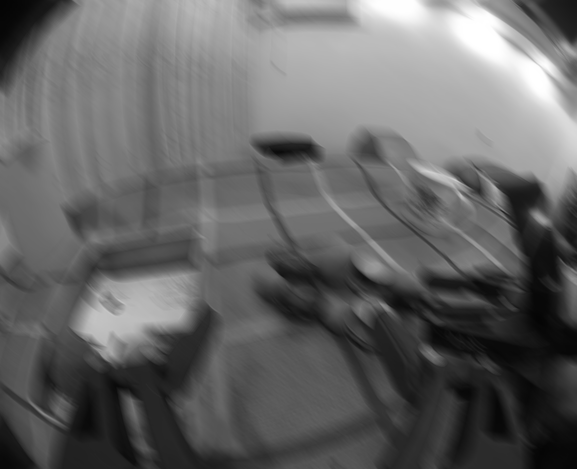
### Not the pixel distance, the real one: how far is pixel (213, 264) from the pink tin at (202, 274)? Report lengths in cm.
6.7 centimeters

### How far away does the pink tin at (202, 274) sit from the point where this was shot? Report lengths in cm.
17.6 centimeters

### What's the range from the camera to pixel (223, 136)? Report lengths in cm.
182.0 centimeters

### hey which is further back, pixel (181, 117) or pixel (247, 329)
Pixel (181, 117)

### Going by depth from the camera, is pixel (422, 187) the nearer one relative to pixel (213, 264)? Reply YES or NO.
NO

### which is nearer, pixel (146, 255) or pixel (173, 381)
Pixel (173, 381)

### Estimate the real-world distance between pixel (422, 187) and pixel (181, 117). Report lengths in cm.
150.0 centimeters

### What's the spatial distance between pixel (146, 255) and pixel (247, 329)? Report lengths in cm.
14.4 centimeters

